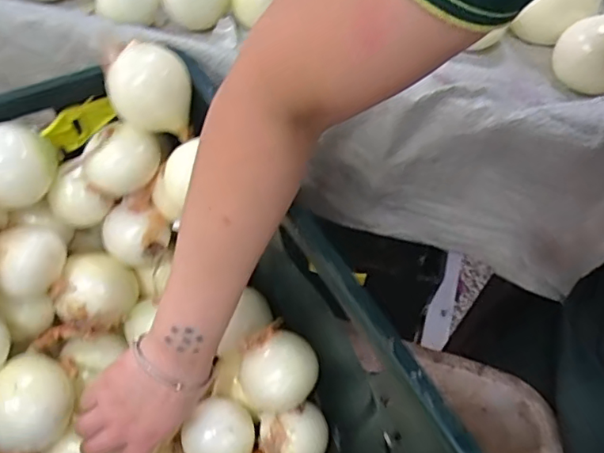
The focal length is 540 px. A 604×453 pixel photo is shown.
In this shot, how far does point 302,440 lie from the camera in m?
0.49

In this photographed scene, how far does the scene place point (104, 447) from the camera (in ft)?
1.45

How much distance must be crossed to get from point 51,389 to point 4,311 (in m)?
0.09

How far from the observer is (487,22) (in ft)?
0.86

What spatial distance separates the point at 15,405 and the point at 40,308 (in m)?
0.10

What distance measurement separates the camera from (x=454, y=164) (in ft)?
1.73

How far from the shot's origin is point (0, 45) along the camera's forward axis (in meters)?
0.55

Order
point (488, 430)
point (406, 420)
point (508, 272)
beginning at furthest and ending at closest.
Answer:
point (488, 430) > point (508, 272) > point (406, 420)

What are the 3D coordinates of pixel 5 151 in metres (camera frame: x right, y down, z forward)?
(-0.268, -0.068, 0.454)

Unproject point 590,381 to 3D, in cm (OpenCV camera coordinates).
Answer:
(27.2, 14.7, 56.5)

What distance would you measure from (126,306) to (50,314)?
3.17 inches

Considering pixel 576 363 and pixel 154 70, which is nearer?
pixel 154 70

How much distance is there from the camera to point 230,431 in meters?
0.50

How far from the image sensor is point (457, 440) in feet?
1.10

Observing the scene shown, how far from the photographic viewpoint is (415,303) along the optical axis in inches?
44.68

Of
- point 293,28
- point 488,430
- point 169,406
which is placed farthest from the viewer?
point 488,430

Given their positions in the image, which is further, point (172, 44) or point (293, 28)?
point (172, 44)

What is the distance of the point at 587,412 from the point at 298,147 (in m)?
0.42

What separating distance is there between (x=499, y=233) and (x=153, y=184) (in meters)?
0.35

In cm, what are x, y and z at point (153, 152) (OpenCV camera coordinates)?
(-14.4, -7.2, 50.3)

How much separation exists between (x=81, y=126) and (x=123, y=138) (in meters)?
0.09

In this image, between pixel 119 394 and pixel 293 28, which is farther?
pixel 119 394

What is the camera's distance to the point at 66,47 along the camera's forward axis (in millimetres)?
543
